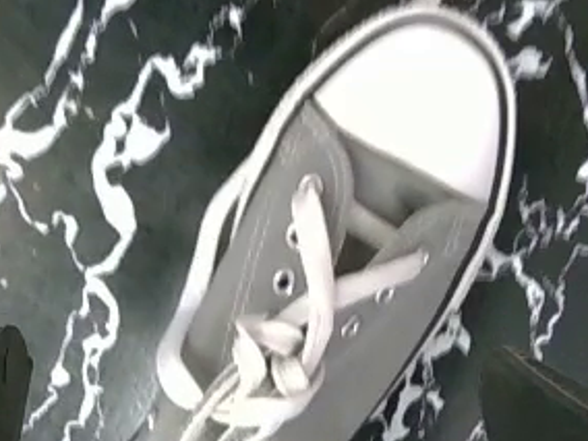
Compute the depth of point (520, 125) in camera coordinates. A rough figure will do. Approximately 32 cm
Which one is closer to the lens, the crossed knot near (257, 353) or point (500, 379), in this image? Point (500, 379)
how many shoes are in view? One
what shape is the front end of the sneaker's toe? Rounded
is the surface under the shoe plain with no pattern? No, it's marbled
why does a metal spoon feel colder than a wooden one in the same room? Metal conducts heat away from your hand faster than wood does.
